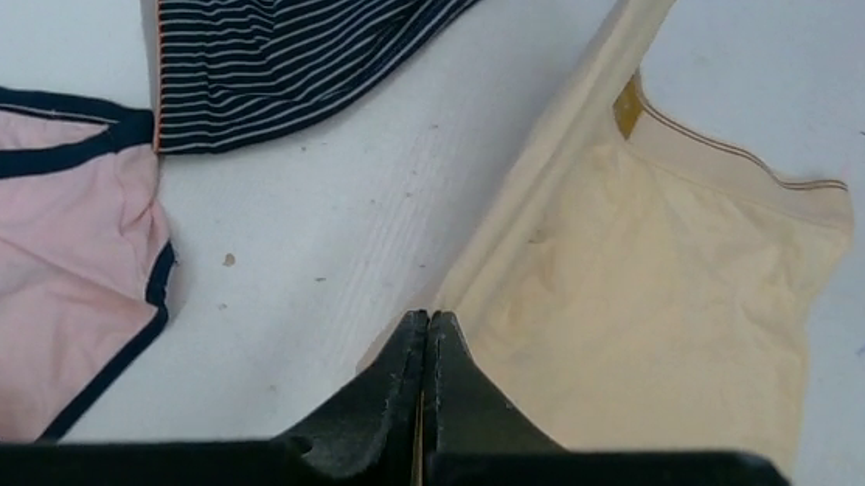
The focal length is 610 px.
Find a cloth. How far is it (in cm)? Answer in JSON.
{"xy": [631, 291], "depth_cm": 33.8}
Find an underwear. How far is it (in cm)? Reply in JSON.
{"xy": [64, 247], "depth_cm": 29.2}
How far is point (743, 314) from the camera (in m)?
0.345
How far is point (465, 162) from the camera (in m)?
0.344
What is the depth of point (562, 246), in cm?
33.9
